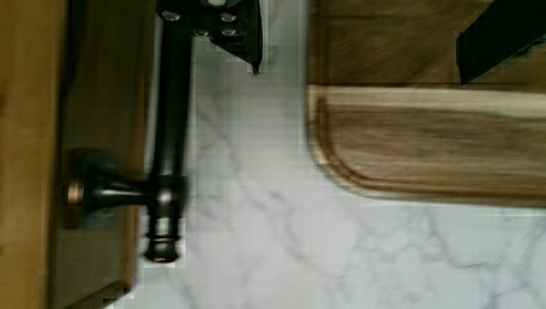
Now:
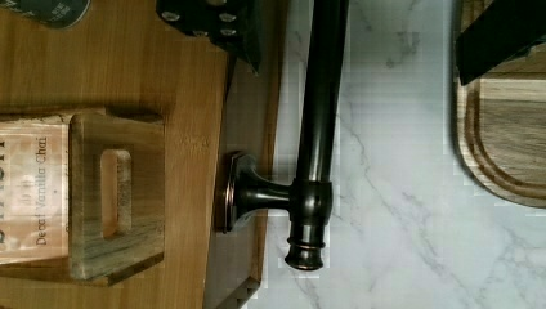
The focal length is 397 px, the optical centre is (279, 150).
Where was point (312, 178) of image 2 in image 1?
[165, 172]
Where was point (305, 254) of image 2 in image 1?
[161, 246]
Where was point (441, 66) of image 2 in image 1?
[298, 75]
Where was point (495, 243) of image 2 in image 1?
[349, 233]
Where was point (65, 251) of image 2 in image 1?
out of view
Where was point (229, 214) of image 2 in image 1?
[77, 209]
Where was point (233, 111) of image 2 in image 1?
[82, 108]
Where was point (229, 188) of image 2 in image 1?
[77, 183]
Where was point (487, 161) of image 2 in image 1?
[335, 159]
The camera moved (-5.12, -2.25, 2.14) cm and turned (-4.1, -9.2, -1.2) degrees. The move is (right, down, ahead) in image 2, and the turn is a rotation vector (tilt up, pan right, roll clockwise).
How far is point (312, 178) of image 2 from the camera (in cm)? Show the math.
Same point in image 1: (165, 172)
Lens distortion: small
Corrected for the turn = (165, 172) rotated by (4.1, 9.2, 1.2) degrees = (231, 142)
Shift in x = 231 - 312 = -81 px
Pixels from centre = 231 - 279 = -48 px
Depth = (focal length * move right - pixels from centre * move ahead) / shift = (397 * (-5.12) - (-48) * 2.14) / (-81) = (-2032.64 - (-102.72)) / (-81) = -1929.92 / (-81) = 23.8 cm
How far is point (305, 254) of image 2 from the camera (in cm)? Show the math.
Same point in image 1: (161, 246)
Lens distortion: small
Corrected for the turn = (161, 246) rotated by (4.1, 9.2, 1.2) degrees = (227, 212)
Shift in x = 227 - 305 = -78 px
Pixels from centre = 227 - 279 = -52 px
Depth = (focal length * move right - pixels from centre * move ahead) / shift = (397 * (-5.12) - (-52) * 2.14) / (-78) = (-2032.64 - (-111.28)) / (-78) = -1921.36 / (-78) = 24.6 cm
